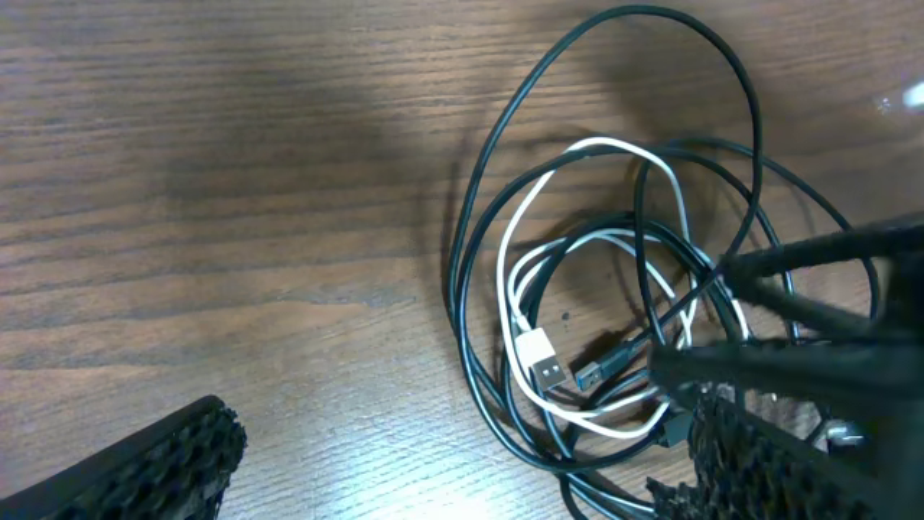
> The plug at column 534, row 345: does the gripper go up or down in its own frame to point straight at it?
down
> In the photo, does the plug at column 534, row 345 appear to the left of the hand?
no
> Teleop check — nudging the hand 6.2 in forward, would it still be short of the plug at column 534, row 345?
no
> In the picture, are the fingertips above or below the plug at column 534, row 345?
below
